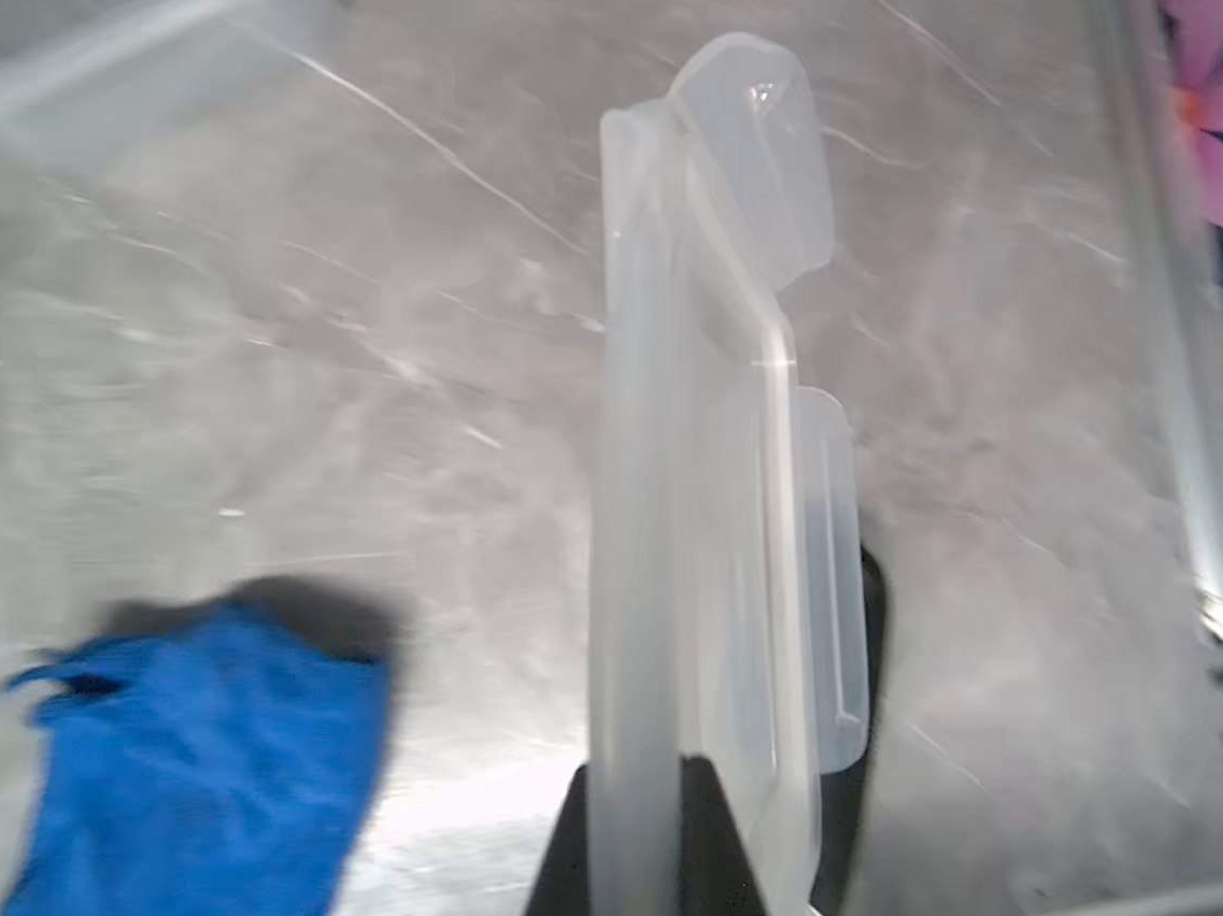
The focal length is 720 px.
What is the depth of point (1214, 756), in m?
0.341
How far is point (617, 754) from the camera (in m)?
0.084
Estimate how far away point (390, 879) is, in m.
0.330
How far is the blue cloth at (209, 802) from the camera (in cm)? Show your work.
Real span ~ 13.4 cm
Edges: (46, 781), (360, 823)
Apparent span = sqrt((360 - 46)**2 + (823 - 781)**2) = 317 px
Distance = focal length * real span / apparent span = 720 * 13.4 / 317 = 30.4 cm
